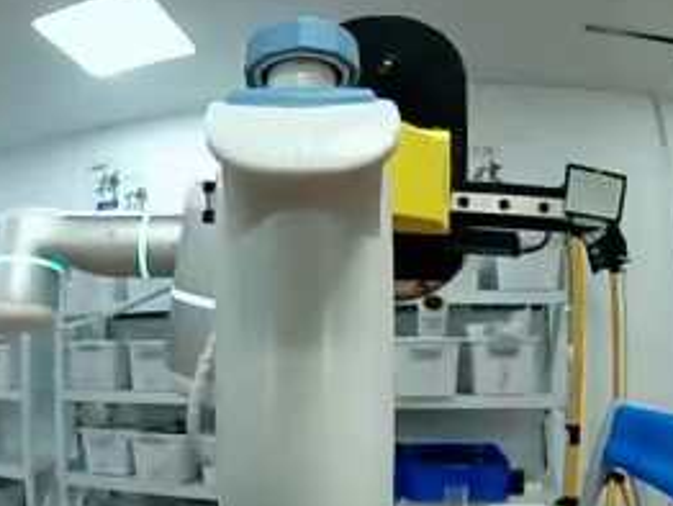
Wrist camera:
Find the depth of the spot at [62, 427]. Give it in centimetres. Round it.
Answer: It's about 241 cm away.
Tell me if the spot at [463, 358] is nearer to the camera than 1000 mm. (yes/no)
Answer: No.
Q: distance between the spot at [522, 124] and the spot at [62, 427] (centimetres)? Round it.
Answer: About 291 cm apart.
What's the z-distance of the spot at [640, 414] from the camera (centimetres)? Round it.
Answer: Roughly 49 cm from the viewpoint.
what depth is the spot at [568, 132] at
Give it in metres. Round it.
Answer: About 2.77 m from the camera.
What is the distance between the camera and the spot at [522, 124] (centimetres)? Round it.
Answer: Depth: 282 cm.
